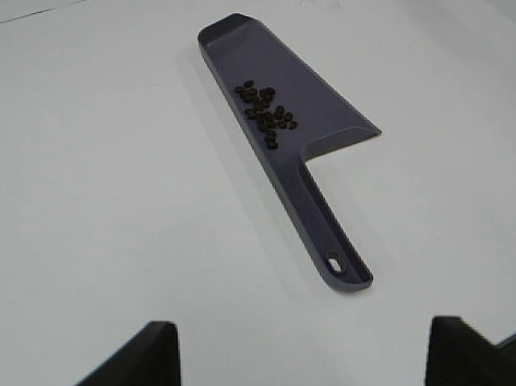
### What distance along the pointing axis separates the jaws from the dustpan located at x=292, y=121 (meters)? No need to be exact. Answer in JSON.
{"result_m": 0.32}

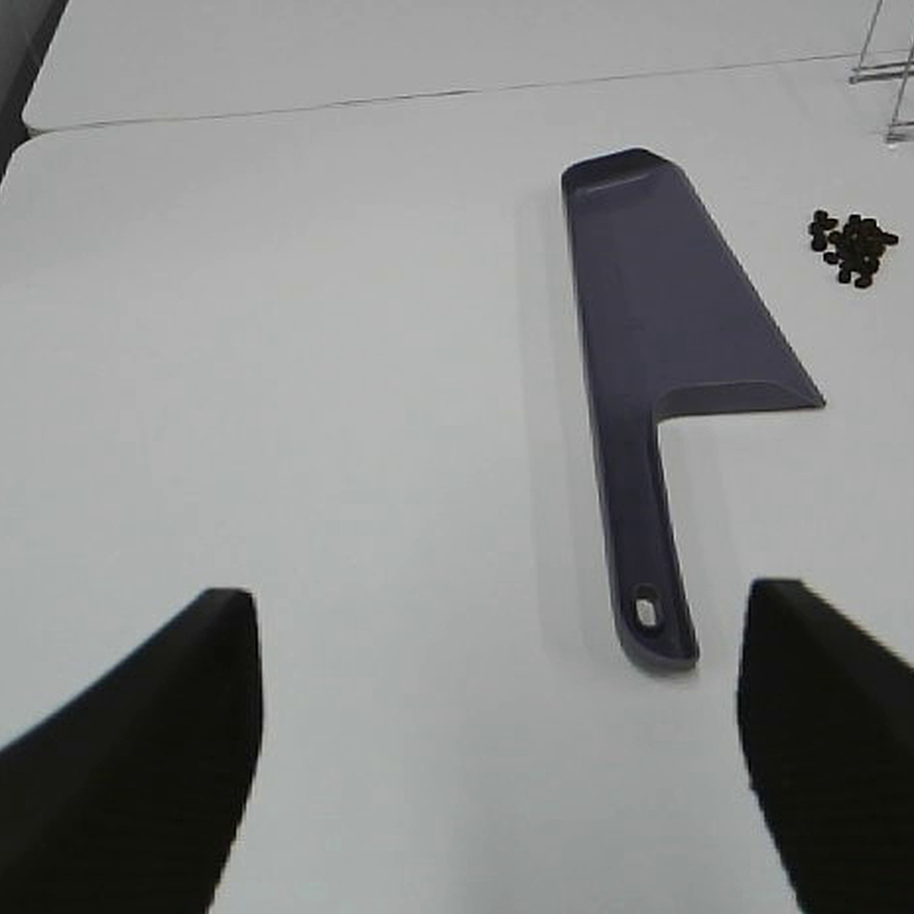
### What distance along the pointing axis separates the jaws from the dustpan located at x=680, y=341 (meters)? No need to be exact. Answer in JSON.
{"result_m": 0.31}

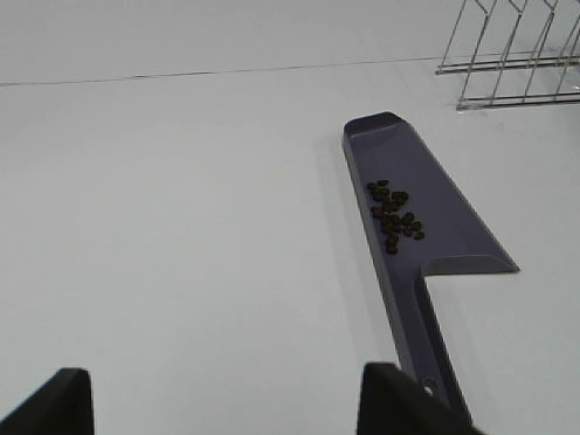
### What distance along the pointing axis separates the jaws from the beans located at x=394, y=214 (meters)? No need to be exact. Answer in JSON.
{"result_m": 0.32}

